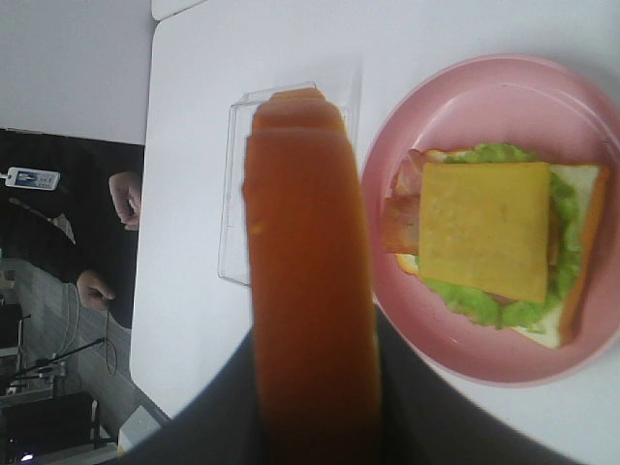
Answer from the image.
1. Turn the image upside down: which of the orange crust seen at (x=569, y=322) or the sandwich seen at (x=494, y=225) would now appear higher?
The orange crust.
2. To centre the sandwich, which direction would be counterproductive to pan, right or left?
Left.
